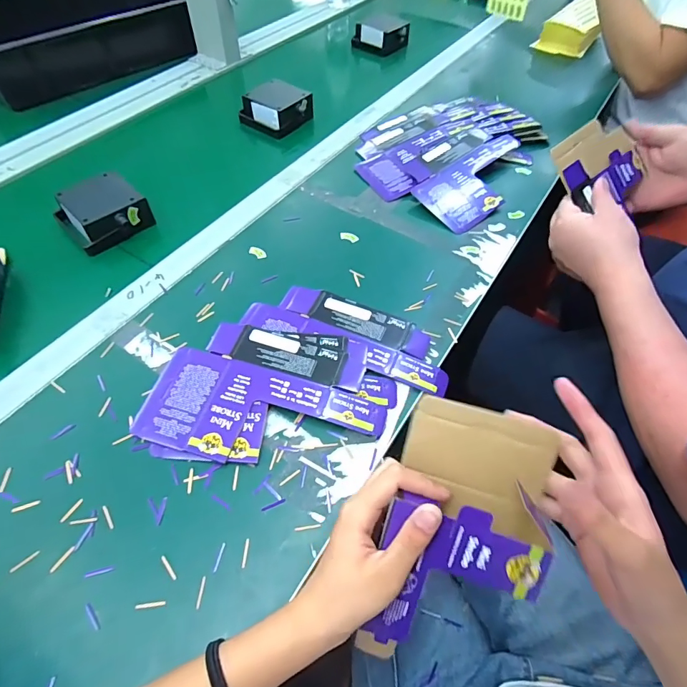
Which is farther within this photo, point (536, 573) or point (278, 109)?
point (278, 109)

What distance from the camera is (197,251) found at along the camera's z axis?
1.676 ft

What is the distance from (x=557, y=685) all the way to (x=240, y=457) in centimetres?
34.9

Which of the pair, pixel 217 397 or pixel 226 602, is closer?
pixel 226 602

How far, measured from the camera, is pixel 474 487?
297 mm

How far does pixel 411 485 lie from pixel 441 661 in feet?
0.836

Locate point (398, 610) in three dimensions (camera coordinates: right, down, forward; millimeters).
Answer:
(36, 177, 279)

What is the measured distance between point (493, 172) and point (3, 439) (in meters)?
0.668

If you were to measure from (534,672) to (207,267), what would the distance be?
1.745 feet

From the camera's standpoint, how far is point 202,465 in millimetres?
357

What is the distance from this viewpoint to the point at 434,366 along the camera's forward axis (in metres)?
0.422

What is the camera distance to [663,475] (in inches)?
14.68

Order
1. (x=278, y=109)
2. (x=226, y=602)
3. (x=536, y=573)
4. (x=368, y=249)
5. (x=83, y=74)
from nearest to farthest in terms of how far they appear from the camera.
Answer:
(x=536, y=573)
(x=226, y=602)
(x=368, y=249)
(x=278, y=109)
(x=83, y=74)

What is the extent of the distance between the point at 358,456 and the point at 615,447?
19.3 cm

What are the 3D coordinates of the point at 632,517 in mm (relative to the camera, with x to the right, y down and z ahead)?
(179, 108, 260)

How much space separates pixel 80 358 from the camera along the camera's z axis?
41.7 centimetres

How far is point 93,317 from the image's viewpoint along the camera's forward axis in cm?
44.0

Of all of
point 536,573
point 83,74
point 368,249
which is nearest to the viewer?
point 536,573

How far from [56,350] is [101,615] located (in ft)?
0.809

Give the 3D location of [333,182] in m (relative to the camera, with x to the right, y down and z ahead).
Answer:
(-0.015, -0.228, 0.596)

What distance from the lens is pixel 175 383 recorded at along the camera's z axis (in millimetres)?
394

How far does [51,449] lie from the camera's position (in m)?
0.363

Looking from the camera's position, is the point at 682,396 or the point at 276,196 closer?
the point at 682,396
